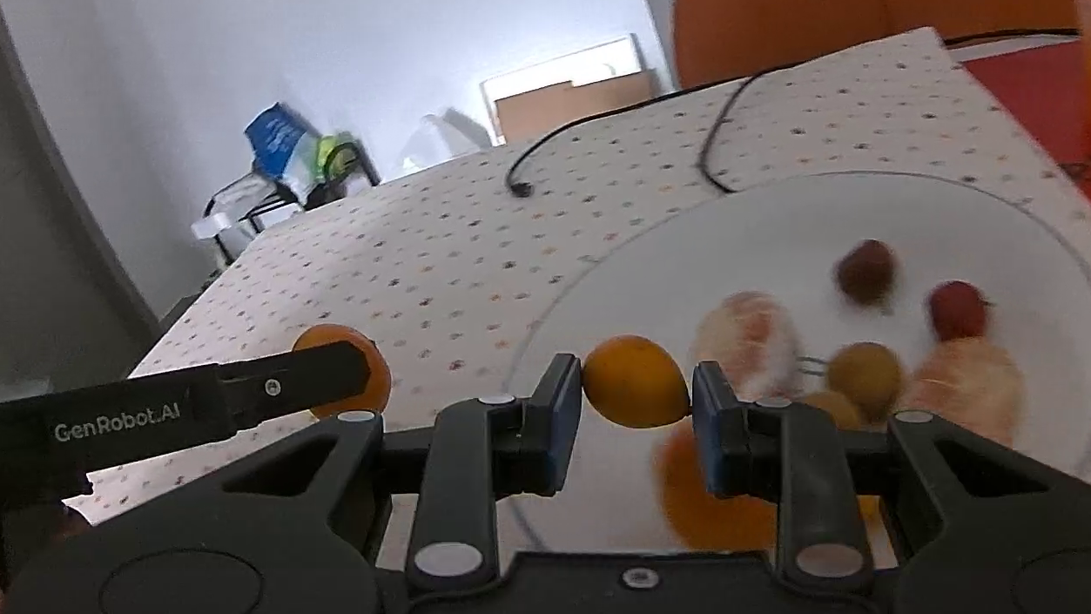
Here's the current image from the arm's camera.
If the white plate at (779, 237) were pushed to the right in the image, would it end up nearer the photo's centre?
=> no
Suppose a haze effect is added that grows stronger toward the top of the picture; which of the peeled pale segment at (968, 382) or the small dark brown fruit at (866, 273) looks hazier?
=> the small dark brown fruit
